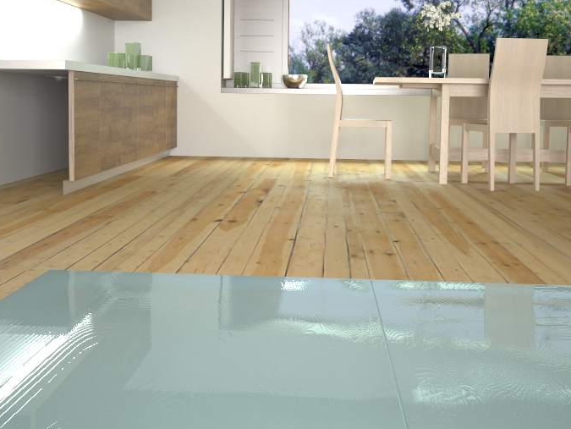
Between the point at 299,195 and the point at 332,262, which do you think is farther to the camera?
the point at 299,195

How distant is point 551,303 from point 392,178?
11.5 ft

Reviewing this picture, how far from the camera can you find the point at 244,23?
25.1 ft

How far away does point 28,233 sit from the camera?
10.7 ft

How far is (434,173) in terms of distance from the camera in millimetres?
6118

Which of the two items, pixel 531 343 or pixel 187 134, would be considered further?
pixel 187 134

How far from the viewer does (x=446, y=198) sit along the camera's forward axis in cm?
463

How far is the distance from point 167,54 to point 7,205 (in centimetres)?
367

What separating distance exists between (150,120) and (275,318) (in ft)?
14.9

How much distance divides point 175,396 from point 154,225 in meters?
2.03

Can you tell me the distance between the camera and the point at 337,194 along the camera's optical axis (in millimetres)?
4753

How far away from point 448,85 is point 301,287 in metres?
3.26

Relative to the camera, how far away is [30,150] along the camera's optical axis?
212 inches

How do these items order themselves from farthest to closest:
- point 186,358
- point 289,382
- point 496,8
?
point 496,8, point 186,358, point 289,382

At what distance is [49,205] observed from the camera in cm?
410

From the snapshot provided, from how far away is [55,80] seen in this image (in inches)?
229

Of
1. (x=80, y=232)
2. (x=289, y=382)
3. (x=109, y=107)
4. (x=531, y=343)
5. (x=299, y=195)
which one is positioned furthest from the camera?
(x=109, y=107)

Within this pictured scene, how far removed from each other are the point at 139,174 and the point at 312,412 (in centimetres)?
443

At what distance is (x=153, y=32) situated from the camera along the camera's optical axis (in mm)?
7360

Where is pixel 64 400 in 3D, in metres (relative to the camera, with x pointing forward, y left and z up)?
(1.52, 0.44, -0.37)

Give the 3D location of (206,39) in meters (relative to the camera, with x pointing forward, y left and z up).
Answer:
(7.34, 0.78, 1.74)

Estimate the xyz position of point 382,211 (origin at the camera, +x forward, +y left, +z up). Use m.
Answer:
(4.05, -0.52, 0.02)

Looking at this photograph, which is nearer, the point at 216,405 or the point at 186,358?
the point at 216,405
